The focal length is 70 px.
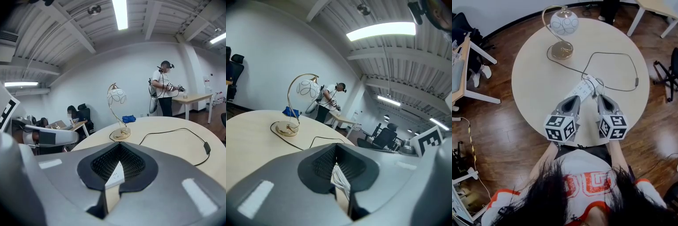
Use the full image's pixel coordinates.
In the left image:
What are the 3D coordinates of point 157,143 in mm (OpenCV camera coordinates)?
(237, 168, 297)

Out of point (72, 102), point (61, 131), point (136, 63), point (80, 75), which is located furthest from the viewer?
point (72, 102)

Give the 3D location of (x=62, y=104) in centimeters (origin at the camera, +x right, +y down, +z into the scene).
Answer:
(-188.7, -30.6, 222.8)

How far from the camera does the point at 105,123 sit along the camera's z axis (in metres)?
1.99

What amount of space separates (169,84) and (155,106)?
0.57 meters

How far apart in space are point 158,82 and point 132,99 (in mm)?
793

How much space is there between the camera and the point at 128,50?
52.03 inches

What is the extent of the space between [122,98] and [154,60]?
71.35 inches

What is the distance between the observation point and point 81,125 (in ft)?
4.41

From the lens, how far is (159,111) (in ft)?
4.78

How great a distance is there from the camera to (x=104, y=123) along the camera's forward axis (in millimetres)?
2003

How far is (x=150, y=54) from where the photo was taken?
1.21 metres

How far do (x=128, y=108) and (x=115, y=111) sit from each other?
1.189 feet

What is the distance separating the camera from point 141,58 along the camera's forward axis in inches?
51.31

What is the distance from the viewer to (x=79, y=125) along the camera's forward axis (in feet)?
4.27

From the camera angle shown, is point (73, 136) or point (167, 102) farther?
point (167, 102)

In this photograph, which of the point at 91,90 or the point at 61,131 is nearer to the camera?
the point at 61,131

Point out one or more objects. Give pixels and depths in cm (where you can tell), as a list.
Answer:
- standing person (164, 88): 92.4 cm
- lamp (120, 131): 51.9 cm
- strip (116, 176)
